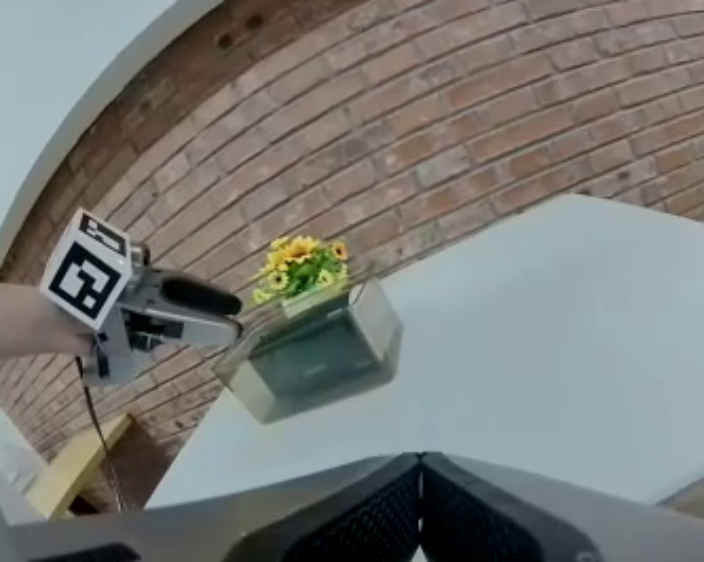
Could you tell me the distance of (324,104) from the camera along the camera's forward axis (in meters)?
0.615

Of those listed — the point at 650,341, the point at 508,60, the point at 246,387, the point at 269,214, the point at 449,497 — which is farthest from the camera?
the point at 269,214

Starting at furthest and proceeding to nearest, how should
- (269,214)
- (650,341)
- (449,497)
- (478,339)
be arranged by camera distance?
(269,214)
(478,339)
(650,341)
(449,497)

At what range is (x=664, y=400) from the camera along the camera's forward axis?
0.128 m

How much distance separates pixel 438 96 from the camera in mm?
569

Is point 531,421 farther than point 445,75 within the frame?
No

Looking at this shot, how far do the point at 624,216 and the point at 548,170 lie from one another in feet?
0.843

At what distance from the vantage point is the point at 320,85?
60.4 cm

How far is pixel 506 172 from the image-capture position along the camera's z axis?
58.8 cm

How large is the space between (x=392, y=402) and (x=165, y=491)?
348 mm

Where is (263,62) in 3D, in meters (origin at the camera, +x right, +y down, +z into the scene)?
(-0.197, -0.447, 0.607)

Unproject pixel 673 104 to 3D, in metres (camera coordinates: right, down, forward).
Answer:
(0.681, -0.424, 0.445)

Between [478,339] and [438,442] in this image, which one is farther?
[478,339]

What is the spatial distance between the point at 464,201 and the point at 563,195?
21.8cm

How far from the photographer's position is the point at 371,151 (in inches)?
24.74

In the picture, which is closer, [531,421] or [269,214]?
[531,421]

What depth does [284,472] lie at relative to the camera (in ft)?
0.931

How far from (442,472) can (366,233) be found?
619mm

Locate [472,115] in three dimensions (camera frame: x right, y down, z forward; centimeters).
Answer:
(22.4, -33.3, 56.7)

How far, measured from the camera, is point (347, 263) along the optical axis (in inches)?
28.05

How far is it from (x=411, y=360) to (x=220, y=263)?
0.584 metres

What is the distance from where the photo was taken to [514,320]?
0.299 m

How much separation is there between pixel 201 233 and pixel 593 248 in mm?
782
